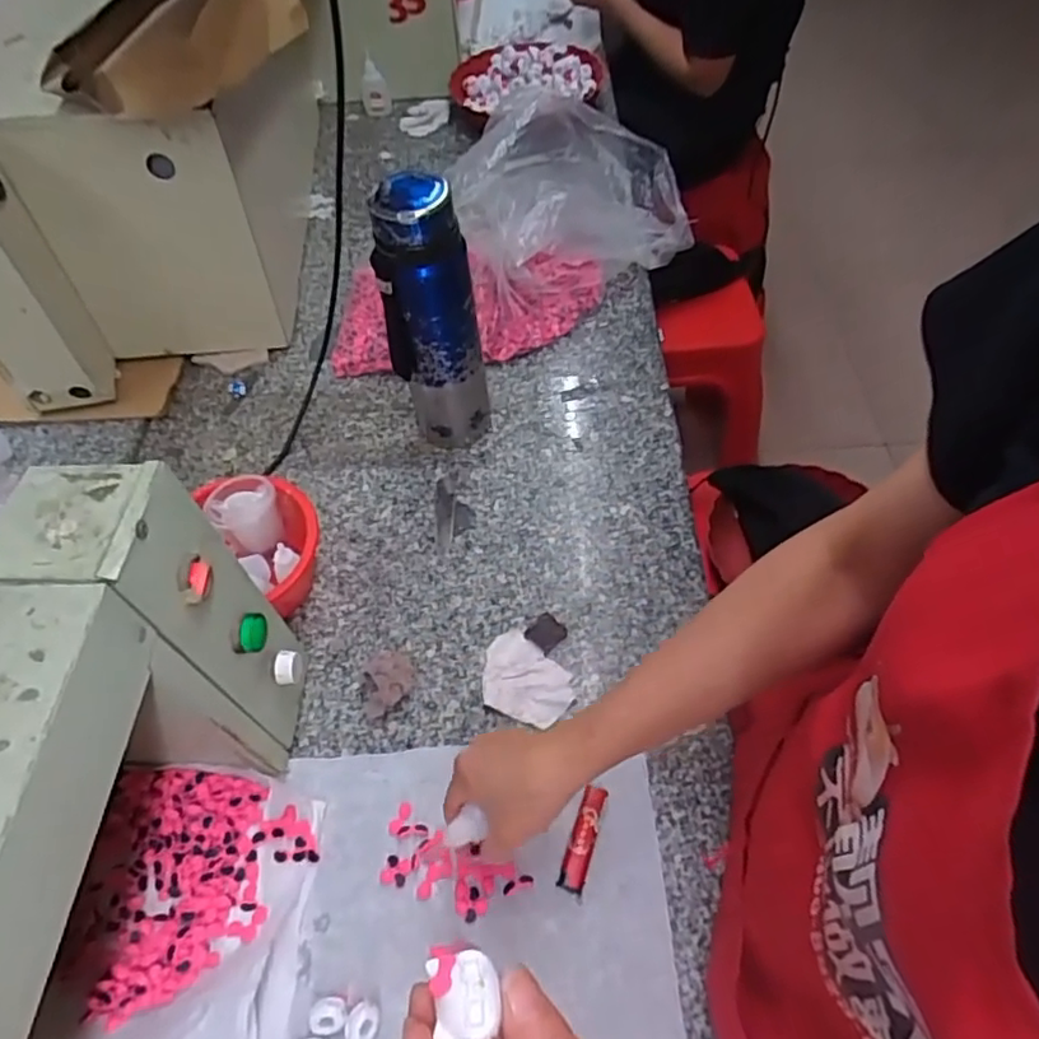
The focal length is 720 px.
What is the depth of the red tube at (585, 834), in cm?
54.7
